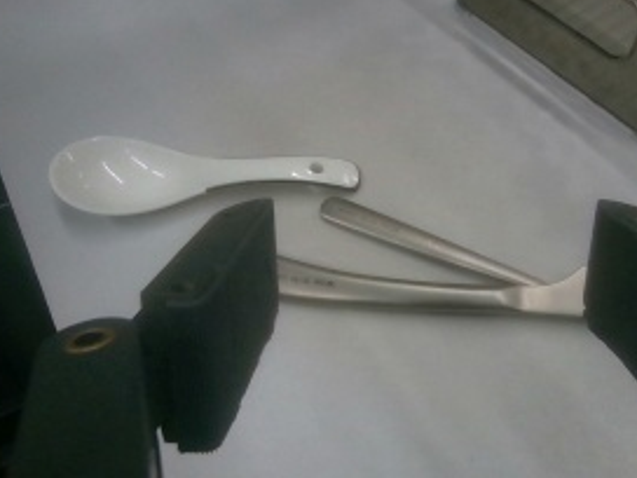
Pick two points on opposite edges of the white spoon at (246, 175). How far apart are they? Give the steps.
Actual size ≈ 13.3 cm
Opposite edges: (50, 175), (357, 175)
Size in pixels = 357 - 50 = 307 px
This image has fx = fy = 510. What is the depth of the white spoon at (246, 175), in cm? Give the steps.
Depth = focal length × actual size / size in pixels = 510 × 13.3 / 307 = 22.1 cm
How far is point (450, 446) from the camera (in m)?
0.180
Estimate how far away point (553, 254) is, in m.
0.219
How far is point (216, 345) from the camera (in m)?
0.070
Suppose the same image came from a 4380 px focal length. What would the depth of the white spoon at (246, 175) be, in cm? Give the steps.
Depth = focal length × actual size / size in pixels = 4380 × 13.3 / 307 = 189.8 cm
